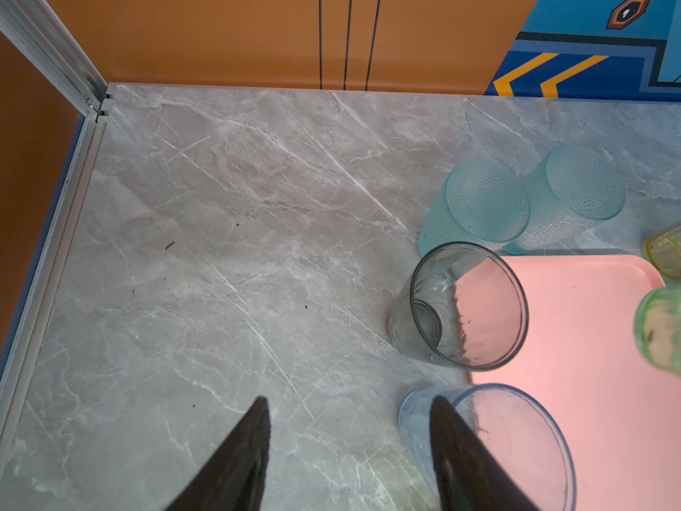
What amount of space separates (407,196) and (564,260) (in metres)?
0.211

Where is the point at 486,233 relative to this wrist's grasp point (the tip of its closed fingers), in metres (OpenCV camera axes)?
(0.121, -0.067, 0.144)

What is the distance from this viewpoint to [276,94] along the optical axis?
1.380ft

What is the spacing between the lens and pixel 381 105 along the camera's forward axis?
0.426 meters

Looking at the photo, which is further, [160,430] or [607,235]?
[607,235]

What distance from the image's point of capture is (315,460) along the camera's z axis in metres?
0.277

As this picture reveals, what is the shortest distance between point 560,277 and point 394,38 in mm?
369

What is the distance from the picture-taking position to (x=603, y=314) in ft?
1.096

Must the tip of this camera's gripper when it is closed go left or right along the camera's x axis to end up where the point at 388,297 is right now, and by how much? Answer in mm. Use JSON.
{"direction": "right", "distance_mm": 52}

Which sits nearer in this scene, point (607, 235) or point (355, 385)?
point (355, 385)

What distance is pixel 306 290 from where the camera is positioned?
0.330 metres

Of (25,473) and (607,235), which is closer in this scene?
(25,473)

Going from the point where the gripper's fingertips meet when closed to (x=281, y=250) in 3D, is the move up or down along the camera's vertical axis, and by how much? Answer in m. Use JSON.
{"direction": "up", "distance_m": 0.055}

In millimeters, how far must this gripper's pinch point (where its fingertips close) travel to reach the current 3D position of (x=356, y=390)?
219

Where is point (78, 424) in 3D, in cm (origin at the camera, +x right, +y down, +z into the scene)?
(-24.3, 14.7, 28.0)

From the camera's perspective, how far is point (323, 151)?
1.291 feet

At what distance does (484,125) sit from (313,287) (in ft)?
1.133

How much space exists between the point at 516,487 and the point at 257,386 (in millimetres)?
276

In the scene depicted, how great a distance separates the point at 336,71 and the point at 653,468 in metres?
0.589

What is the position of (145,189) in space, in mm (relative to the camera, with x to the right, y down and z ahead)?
(-238, -76, 361)

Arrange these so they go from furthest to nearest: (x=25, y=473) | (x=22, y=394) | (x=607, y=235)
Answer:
1. (x=607, y=235)
2. (x=22, y=394)
3. (x=25, y=473)

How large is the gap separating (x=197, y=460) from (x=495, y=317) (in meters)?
0.291

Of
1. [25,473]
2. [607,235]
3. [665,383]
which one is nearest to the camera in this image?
[25,473]

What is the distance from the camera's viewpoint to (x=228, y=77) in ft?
1.436

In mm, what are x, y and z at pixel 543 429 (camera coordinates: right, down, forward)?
(124, 99, 170)

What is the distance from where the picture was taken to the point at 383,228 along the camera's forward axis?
1.182 ft

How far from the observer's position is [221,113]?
0.405 meters
